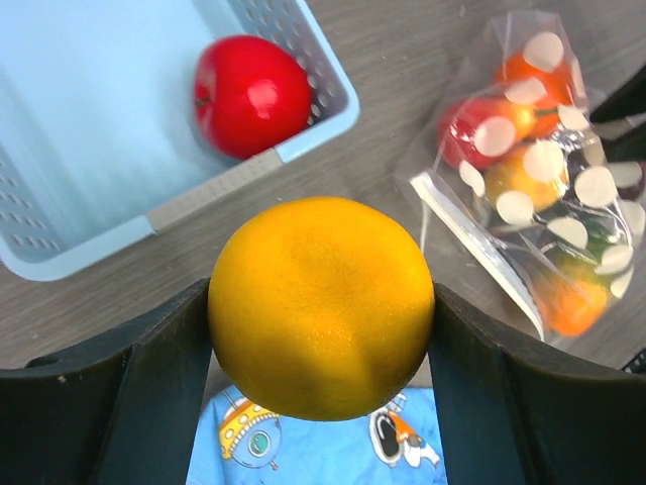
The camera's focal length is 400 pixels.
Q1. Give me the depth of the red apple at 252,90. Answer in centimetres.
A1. Close to 23.9 cm.

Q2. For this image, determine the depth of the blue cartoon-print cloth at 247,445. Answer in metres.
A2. The camera is 0.239 m from the blue cartoon-print cloth at 247,445.

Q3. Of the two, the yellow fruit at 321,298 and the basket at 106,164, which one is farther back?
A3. the basket

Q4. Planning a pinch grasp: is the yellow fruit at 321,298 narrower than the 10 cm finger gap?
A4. yes

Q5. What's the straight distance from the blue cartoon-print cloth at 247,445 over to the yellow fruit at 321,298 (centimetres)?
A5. Close to 17.4 cm.

